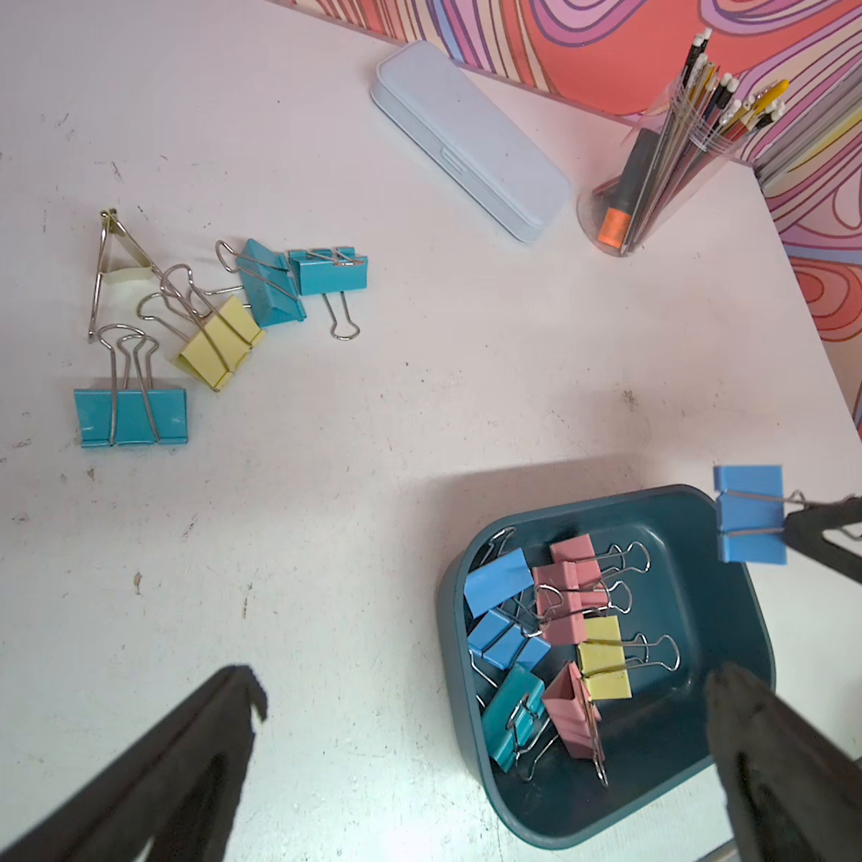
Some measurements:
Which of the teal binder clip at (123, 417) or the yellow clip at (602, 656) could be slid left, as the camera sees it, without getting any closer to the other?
The teal binder clip.
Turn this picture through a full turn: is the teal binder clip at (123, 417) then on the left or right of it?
Left.
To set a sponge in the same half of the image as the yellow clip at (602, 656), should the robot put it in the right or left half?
Right.
